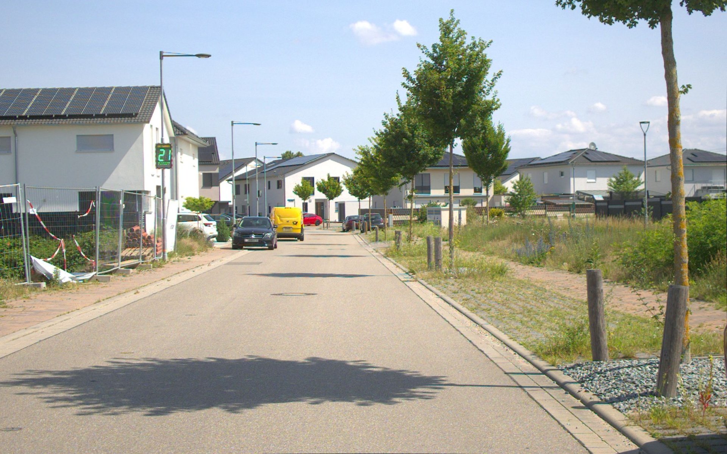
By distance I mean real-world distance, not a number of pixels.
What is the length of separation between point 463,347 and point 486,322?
3.07 metres

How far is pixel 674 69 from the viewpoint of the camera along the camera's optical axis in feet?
33.9

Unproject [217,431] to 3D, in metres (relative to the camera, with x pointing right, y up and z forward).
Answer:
(-0.97, -1.40, 8.74)

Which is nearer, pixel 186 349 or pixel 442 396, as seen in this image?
pixel 442 396

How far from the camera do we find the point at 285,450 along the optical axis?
26.2 ft

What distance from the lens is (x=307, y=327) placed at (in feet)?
54.1

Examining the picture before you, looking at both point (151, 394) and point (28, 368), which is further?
point (28, 368)

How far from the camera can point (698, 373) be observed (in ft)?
33.4

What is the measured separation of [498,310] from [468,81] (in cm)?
1276

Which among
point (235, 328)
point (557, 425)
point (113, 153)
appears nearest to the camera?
point (557, 425)

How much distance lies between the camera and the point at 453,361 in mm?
12675

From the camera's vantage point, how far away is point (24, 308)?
63.0 ft

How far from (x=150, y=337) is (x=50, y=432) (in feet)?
20.5

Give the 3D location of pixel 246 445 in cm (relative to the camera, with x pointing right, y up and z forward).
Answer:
(-72, -140, 823)

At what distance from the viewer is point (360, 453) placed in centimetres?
795

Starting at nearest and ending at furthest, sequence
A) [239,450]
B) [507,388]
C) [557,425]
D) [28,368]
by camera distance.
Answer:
1. [239,450]
2. [557,425]
3. [507,388]
4. [28,368]

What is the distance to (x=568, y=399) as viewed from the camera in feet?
33.3

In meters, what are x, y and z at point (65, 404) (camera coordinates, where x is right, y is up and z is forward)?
(-2.25, -1.37, 9.87)

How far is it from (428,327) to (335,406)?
6.82 m

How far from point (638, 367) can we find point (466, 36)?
20.6 metres

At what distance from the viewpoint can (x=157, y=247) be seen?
37959mm

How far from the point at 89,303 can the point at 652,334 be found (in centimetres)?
972
